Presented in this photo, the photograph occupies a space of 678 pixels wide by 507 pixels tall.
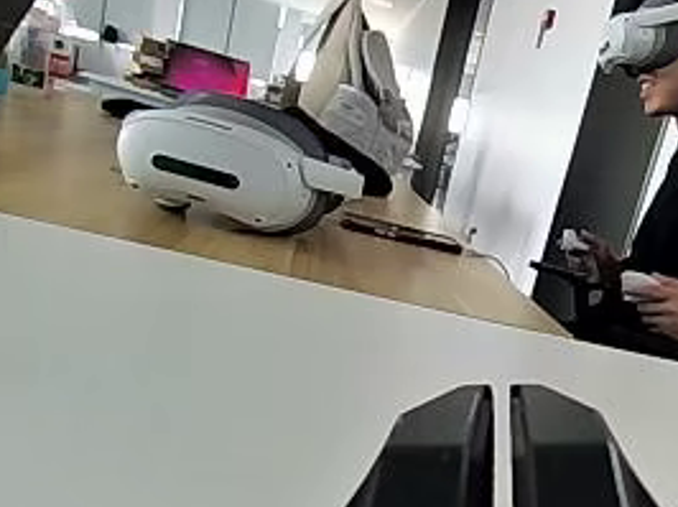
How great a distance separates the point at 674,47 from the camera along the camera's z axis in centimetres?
105.2

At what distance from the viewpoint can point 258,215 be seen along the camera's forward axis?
0.828m

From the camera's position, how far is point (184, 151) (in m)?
0.813

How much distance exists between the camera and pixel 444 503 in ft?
0.219

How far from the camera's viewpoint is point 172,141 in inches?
32.11
